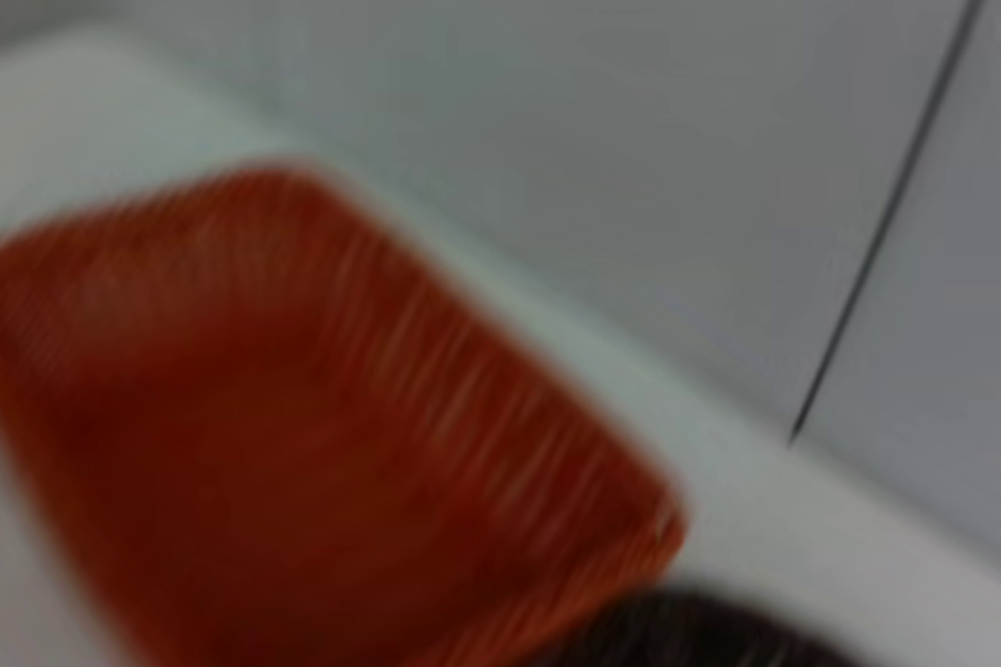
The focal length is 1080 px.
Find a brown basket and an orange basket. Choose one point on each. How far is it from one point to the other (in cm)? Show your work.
Brown basket: pixel (696, 642), depth ~ 42.9 cm
Orange basket: pixel (302, 419), depth ~ 54.5 cm
Offset in the image plane ~ 18.2 cm
Depth offset = 54.5 - 42.9 = 11.6 cm
Total distance = sqrt(offset in the image plane**2 + depth offset**2) = sqrt(18.2**2 + 11.6**2) = 21.6 cm
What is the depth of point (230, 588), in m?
0.469
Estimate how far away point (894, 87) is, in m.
0.448
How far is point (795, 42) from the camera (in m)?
0.467
